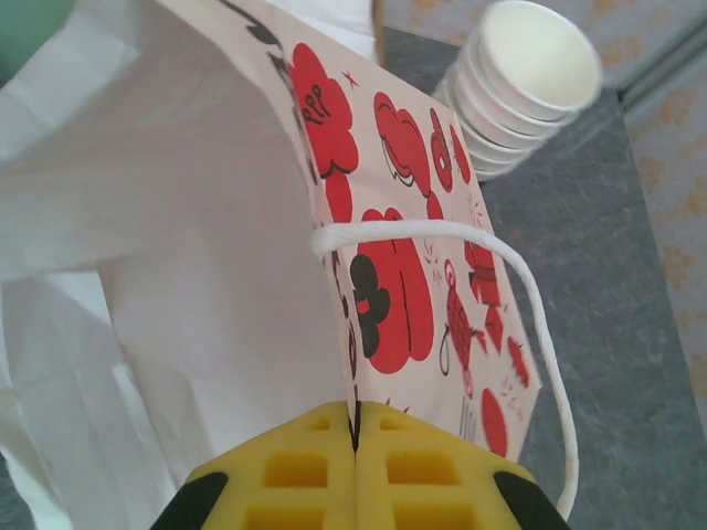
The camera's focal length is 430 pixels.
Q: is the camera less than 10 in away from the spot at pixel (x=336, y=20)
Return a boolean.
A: false
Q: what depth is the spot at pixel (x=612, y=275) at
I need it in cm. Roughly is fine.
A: around 49 cm
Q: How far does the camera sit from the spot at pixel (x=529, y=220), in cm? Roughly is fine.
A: around 48 cm
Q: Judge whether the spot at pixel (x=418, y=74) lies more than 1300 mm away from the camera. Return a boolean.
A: false
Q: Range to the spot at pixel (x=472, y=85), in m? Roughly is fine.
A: around 0.29 m
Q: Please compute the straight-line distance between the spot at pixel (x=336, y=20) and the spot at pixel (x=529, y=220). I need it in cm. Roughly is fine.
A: around 30 cm
